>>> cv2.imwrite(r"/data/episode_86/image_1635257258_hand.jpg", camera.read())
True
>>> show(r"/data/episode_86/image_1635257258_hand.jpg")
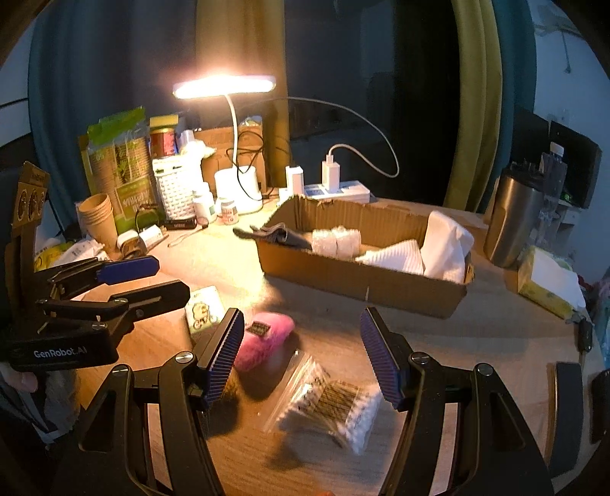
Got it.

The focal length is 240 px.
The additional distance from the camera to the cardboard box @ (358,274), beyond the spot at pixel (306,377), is six centimetres.
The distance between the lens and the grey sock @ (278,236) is twenty-six centimetres.
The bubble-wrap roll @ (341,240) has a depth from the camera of thirty-one centimetres.
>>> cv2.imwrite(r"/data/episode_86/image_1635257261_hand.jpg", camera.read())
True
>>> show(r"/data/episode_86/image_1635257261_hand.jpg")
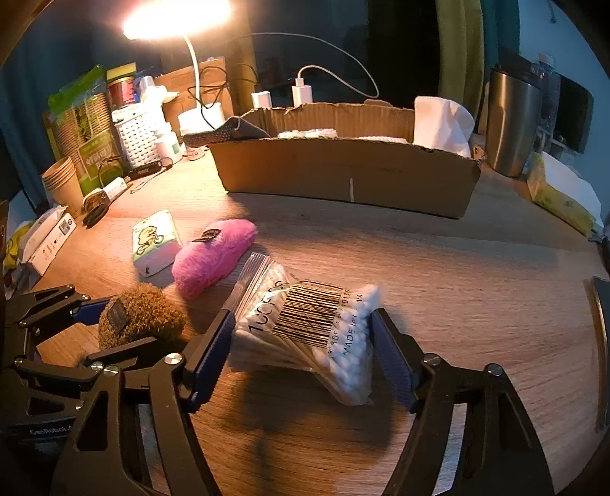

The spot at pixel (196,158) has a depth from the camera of thirty-six centimetres.
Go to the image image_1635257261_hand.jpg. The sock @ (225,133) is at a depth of nineteen centimetres.
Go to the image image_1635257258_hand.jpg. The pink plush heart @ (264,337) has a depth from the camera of twenty-one centimetres.
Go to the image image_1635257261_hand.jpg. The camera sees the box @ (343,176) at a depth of twenty centimetres.
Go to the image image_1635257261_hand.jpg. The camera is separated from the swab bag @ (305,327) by ten centimetres.
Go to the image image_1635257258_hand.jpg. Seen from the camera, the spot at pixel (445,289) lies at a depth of twenty-one centimetres.
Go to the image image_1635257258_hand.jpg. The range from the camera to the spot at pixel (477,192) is seventy-five centimetres.
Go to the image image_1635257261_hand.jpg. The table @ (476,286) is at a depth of fourteen centimetres.
